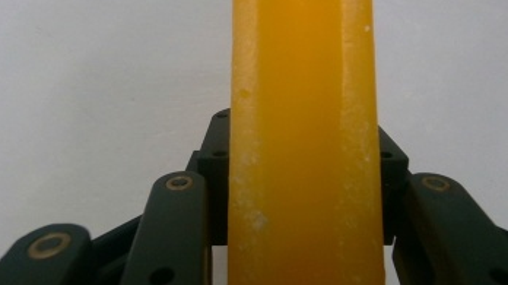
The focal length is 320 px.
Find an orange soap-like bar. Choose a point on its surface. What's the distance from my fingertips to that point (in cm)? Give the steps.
Where the fingertips would meet: at (282, 128), depth ≈ 10.8 cm
Orange soap-like bar: at (305, 269), depth ≈ 6.9 cm
Forward = object depth − fingertip depth = 6.9 − 10.8 = -3.9 cm
Right of the fingertips ≈ 0.3 cm
Down from the fingertips ≈ 3.2 cm
Straight-line distance = √(forward² + right² + down²) = √((-3.9)² + 0.3² + 3.2²) = 5.1 cm
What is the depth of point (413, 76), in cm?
16.5
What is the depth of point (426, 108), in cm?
16.2
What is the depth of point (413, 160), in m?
0.157
